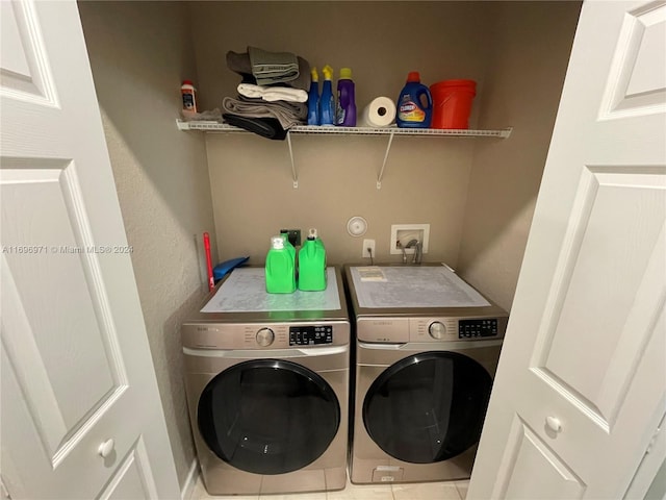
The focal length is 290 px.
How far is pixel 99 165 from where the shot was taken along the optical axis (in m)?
0.65

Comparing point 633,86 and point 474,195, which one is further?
point 474,195

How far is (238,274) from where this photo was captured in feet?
5.60

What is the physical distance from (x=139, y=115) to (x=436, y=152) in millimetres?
1559

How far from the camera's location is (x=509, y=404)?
3.11 ft

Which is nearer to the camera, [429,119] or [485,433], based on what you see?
[485,433]

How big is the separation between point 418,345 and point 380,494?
913mm

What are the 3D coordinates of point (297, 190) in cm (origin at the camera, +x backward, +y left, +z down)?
(-185, 23, -38)

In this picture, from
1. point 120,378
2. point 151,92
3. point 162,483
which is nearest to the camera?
point 120,378

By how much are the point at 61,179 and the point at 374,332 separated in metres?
1.08

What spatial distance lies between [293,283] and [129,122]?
3.03 feet

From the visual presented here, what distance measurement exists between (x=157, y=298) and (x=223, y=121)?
88cm

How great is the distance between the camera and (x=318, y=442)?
137cm

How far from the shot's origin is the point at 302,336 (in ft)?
3.92

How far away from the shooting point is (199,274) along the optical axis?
162cm

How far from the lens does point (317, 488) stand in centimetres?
151

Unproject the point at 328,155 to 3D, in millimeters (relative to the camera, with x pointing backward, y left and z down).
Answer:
(-1798, 29, -577)

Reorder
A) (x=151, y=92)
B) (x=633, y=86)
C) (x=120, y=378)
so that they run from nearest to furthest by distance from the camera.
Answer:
(x=633, y=86) < (x=120, y=378) < (x=151, y=92)

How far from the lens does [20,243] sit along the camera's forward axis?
484mm

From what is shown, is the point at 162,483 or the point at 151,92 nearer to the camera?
the point at 162,483

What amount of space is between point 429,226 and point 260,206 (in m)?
1.12

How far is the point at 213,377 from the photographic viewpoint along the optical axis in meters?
1.22

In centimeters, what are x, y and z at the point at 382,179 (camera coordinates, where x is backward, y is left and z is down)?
(-186, -31, -45)
